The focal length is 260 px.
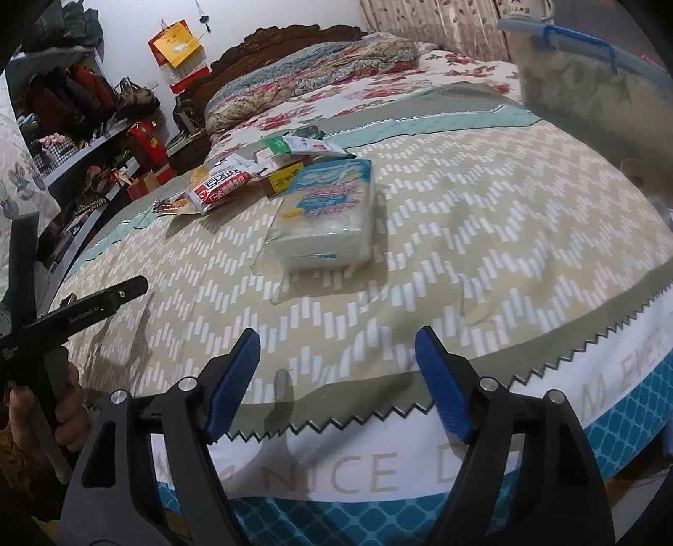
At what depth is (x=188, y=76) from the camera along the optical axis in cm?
144.5

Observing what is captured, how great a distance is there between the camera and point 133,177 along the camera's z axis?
52.26 inches

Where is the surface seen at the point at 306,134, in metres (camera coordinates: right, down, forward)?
(-0.037, -0.167, 0.285)

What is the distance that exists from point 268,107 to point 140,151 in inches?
46.39

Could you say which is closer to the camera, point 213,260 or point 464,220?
point 464,220

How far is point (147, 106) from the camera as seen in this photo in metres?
1.324

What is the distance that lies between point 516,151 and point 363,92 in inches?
33.77

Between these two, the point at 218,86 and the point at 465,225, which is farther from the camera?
the point at 218,86

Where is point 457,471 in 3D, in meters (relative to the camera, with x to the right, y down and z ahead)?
(0.051, 0.085, 0.075)

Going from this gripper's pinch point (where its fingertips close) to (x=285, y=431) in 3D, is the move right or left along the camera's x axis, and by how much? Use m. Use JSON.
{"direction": "left", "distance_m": 0.026}

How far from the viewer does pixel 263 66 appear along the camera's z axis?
1.572 meters

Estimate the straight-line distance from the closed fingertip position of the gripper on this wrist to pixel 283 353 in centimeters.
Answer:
3.3

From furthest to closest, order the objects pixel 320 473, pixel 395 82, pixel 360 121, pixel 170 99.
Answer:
pixel 170 99 → pixel 395 82 → pixel 360 121 → pixel 320 473

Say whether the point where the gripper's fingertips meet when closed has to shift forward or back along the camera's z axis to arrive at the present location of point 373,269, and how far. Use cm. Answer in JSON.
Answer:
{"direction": "forward", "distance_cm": 3.0}

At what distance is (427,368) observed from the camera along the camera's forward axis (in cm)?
9.4

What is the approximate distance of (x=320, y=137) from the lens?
11.76 inches

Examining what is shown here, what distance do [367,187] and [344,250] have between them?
48mm

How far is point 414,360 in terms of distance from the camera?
115 mm

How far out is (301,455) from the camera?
0.098 meters

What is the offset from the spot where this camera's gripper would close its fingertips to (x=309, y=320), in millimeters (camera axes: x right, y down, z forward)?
(-17, -7, 18)

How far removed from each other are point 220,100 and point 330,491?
202.8cm

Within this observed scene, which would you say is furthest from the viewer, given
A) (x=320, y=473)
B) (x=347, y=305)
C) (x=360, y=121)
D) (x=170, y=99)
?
(x=170, y=99)

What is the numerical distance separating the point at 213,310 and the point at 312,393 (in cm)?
10.1

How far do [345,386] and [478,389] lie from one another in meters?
0.067

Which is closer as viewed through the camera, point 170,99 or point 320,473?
point 320,473

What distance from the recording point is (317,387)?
0.119m

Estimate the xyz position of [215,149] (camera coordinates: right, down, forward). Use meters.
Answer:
(-0.483, -0.485, 0.875)
